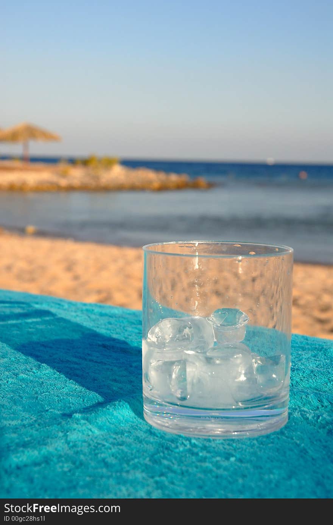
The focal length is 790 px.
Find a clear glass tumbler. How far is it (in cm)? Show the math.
Position in the image: (216, 337)
Edge pixels: (216, 436), (217, 242)
Span in the image = sqrt((217 - 216)^2 + (436 - 242)^2) = 194 px
True span ≈ 10.1 cm
Distance from the camera = focal length * true span / span in the image = 790 * 10.1 / 194 = 41.1 cm
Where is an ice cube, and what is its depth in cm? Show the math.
Position in the image: (182, 334)
Edge pixels: (148, 334), (213, 333)
Span in the image = sqrt((213 - 148)^2 + (334 - 333)^2) = 65 px
True span ≈ 3.4 cm
Distance from the camera = focal length * true span / span in the image = 790 * 3.4 / 65 = 41.3 cm
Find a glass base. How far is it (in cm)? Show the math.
Position in the image: (216, 419)
Edge pixels: (145, 418), (286, 421)
Span in the image = sqrt((286 - 145)^2 + (421 - 418)^2) = 141 px
True span ≈ 7.2 cm
Distance from the camera = focal length * true span / span in the image = 790 * 7.2 / 141 = 40.3 cm
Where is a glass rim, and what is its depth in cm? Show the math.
Position in the image: (218, 256)
Edge pixels: (142, 248), (293, 251)
Span in the image = sqrt((293 - 142)^2 + (251 - 248)^2) = 151 px
True span ≈ 8.0 cm
Distance from the camera = focal length * true span / span in the image = 790 * 8.0 / 151 = 41.9 cm
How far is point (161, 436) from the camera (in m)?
0.408
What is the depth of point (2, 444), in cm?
39.7
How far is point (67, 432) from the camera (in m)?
0.409
